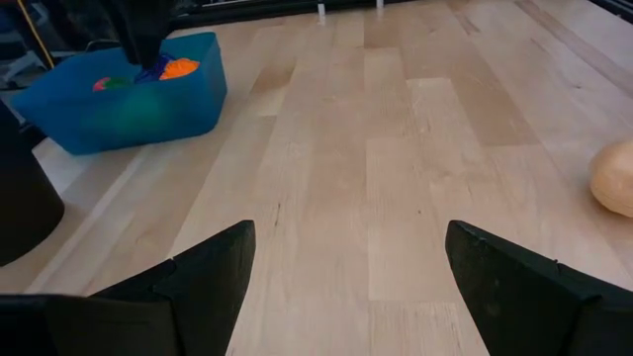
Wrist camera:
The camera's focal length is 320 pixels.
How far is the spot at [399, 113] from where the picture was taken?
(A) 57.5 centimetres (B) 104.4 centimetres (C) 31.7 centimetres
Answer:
C
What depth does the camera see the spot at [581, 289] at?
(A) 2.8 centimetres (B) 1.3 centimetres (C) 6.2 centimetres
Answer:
C
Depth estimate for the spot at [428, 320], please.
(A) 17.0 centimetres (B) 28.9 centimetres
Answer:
A
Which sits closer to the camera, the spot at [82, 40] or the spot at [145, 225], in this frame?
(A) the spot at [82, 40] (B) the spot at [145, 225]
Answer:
B
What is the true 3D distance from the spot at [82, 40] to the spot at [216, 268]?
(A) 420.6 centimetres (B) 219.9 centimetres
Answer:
A
